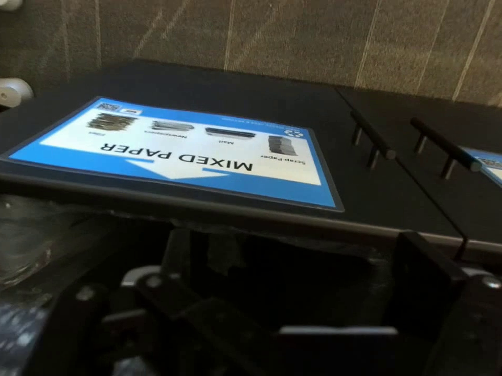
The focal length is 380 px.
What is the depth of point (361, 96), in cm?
73.5
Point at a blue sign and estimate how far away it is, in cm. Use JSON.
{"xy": [238, 155], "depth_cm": 39.2}
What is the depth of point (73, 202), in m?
0.31
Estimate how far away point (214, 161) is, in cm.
37.5
